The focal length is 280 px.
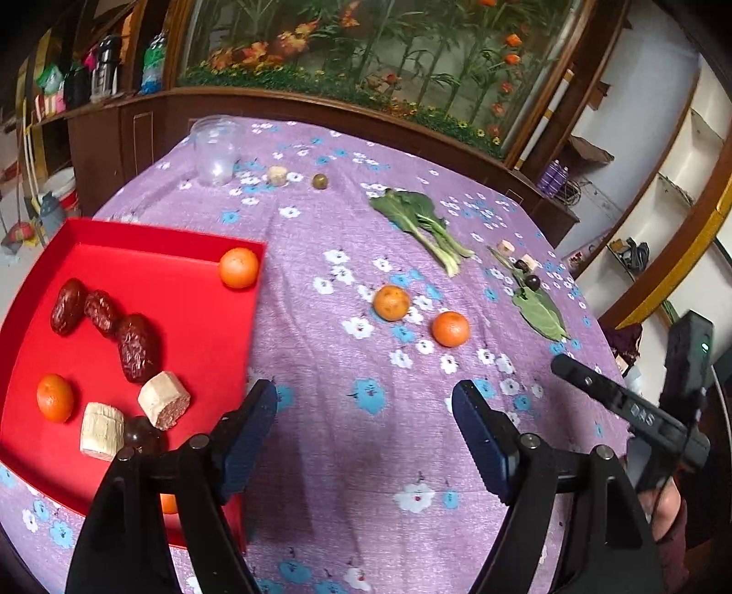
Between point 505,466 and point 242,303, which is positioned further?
point 242,303

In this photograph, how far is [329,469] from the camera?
0.535ft

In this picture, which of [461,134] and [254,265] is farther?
[461,134]

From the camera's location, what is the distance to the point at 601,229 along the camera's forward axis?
1.20 m

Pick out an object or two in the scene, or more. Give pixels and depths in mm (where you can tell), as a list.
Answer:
- red tray (191, 237): 207 mm
- clear plastic cup (215, 149)
- small green fruit (320, 181): 376 mm

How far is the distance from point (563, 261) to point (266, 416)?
5.618 feet

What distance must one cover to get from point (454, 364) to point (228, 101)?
4.401ft

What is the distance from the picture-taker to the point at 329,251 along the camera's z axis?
0.30 meters

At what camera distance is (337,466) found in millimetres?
166

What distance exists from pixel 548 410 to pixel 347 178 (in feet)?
1.43

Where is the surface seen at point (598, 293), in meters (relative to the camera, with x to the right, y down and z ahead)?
(1.277, -0.079, 1.146)

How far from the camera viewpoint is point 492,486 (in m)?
0.07

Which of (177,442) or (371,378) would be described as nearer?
(177,442)

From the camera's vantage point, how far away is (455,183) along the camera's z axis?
23.81 inches

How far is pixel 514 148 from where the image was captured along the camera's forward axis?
3.883 feet

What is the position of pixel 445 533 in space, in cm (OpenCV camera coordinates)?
(5.8, 16.3, 14.9)

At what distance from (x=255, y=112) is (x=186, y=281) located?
117.1 cm

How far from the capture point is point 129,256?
0.20 metres
